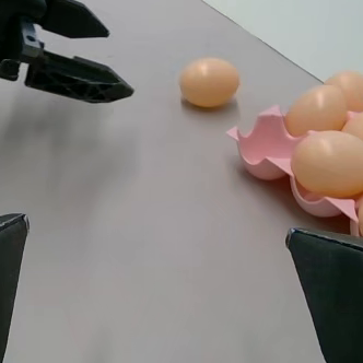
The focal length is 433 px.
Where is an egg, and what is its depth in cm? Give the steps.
Pixel: (209, 80)
Edges: (179, 83), (239, 83)
Size in the image = 239 - 179 = 60 px
Actual size ≈ 4.8 cm
Distance = focal length · actual size / size in the image = 433 · 4.8 / 60 = 34.6 cm
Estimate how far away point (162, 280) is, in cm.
23.8
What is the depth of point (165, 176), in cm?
29.8
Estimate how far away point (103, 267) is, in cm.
24.2
